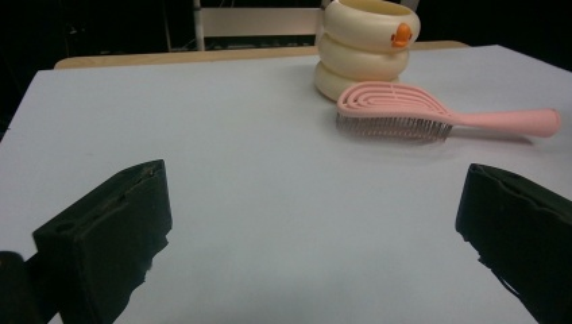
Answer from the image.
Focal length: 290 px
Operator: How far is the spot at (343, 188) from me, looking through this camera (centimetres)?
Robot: Approx. 23.2 cm.
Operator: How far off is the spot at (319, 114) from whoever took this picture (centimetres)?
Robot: Approx. 31.9 cm.
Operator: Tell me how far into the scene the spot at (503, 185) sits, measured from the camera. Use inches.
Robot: Approx. 2.9 in.
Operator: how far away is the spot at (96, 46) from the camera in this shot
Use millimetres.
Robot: Approx. 1649 mm.
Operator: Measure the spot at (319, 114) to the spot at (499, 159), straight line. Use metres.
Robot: Approx. 0.184 m.
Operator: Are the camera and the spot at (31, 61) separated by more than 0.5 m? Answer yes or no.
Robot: Yes.
